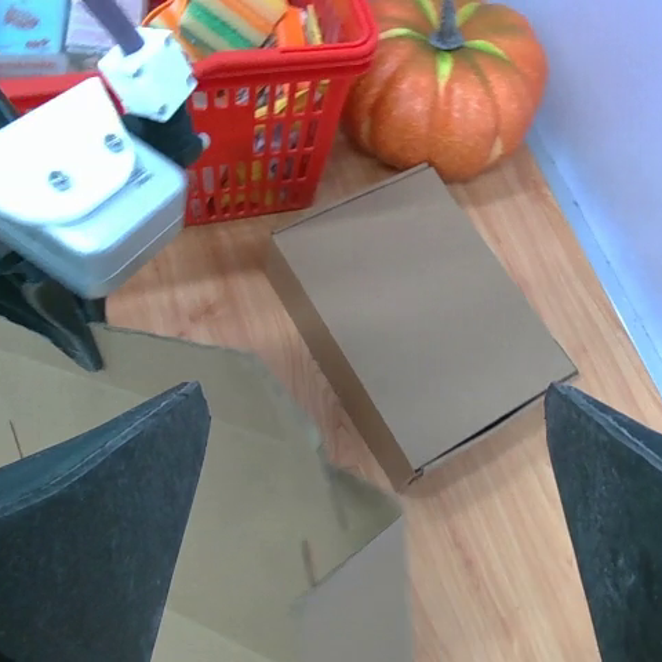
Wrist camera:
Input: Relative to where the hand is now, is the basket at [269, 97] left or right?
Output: left
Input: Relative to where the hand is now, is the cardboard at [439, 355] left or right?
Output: right
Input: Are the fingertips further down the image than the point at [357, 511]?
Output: no
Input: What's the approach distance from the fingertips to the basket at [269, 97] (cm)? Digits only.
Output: 33.8
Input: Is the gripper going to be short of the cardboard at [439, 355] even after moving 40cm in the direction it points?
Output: no
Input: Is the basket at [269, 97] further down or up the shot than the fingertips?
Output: up
